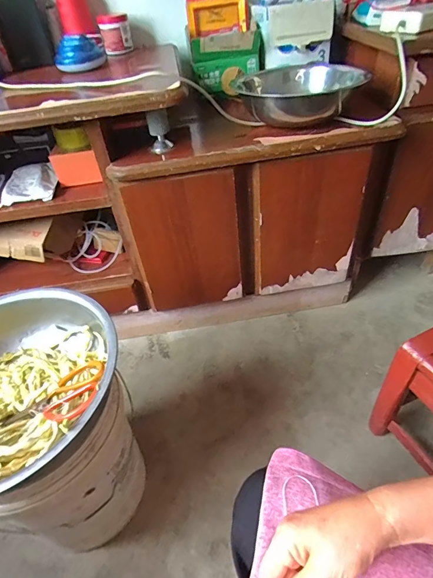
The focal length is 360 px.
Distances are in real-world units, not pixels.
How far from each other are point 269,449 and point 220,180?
61.4cm

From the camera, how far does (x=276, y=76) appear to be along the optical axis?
816mm

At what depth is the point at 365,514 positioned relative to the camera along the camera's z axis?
0.303 metres

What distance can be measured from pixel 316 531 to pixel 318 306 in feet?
2.953

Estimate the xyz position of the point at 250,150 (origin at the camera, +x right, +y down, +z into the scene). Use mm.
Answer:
(70, -280, 740)

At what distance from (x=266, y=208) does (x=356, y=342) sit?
0.479 metres

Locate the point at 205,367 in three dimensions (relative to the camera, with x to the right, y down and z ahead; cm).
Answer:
(-3.1, 22.1, 102.4)

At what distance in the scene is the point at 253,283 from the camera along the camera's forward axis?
101.8 centimetres

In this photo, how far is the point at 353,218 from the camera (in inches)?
36.90

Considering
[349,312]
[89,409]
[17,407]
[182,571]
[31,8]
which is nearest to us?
[89,409]

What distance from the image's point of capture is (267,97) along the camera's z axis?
2.287 ft

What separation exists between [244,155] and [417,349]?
0.492 meters

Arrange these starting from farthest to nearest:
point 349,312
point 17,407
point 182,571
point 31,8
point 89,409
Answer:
1. point 349,312
2. point 31,8
3. point 182,571
4. point 17,407
5. point 89,409

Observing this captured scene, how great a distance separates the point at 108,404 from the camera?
59.4cm

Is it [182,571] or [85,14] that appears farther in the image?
[85,14]

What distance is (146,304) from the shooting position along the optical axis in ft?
3.383

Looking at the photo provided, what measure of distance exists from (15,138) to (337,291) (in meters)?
0.998

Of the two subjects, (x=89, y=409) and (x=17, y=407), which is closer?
(x=89, y=409)

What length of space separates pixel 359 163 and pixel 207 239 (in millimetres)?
382

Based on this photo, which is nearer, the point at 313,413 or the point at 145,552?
the point at 145,552

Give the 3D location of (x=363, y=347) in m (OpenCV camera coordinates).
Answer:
(0.414, 0.165, 1.029)

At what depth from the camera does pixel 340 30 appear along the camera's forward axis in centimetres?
87.2

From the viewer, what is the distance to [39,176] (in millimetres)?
846
